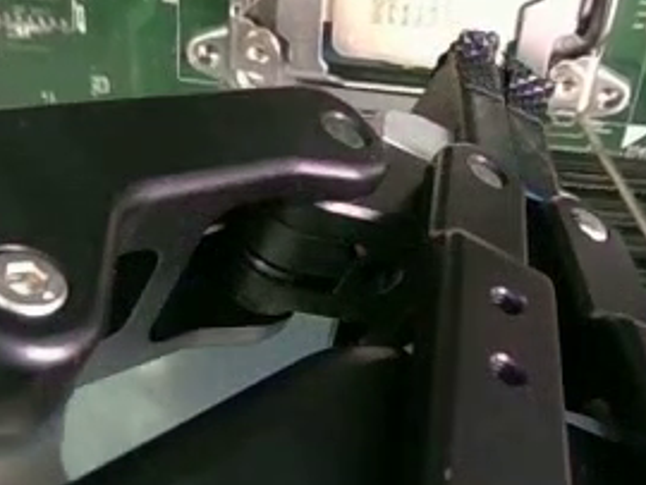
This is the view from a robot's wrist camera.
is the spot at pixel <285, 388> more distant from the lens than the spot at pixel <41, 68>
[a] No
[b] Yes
a
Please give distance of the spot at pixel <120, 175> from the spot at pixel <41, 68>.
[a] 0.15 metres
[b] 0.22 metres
a
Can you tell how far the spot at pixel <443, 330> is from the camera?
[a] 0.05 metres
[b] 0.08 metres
b
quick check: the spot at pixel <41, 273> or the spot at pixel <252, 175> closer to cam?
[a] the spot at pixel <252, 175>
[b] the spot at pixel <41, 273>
b
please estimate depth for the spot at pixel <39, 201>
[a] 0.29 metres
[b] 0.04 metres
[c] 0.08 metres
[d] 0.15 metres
c
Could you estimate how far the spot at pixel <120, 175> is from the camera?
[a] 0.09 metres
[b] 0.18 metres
a
